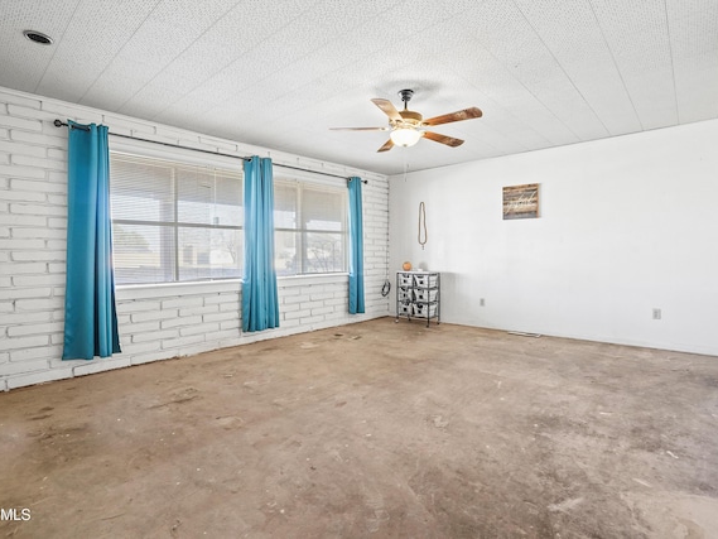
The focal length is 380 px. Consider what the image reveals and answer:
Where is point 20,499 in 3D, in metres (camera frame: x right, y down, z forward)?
(-1.69, 1.15, 1.83)

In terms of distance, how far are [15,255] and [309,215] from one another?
3674mm

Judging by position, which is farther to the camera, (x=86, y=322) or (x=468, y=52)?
(x=86, y=322)

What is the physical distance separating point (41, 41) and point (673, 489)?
4.73m

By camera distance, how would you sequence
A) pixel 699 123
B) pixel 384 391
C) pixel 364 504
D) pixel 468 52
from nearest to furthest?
1. pixel 364 504
2. pixel 468 52
3. pixel 384 391
4. pixel 699 123

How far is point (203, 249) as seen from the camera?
471 cm

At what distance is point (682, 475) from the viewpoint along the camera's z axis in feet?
7.00

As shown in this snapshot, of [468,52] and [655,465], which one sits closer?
[655,465]

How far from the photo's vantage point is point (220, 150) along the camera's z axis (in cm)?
484

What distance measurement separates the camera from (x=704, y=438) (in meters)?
2.54

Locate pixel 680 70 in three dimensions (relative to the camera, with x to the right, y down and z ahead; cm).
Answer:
(266, -165, 321)

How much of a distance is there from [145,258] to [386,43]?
3363 millimetres

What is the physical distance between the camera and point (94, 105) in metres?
3.72

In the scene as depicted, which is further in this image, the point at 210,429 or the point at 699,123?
the point at 699,123

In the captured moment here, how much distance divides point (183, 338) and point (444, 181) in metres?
4.88

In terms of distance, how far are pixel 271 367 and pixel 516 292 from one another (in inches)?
156

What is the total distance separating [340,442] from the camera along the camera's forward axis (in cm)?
245

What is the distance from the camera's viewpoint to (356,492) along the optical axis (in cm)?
193

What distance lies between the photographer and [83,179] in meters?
3.62

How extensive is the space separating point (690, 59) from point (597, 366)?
9.48ft

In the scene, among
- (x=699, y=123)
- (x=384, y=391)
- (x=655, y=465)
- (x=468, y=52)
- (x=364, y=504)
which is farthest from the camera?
(x=699, y=123)

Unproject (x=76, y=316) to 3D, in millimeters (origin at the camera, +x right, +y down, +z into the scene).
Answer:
(-2755, 456, 3586)

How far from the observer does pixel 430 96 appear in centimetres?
358
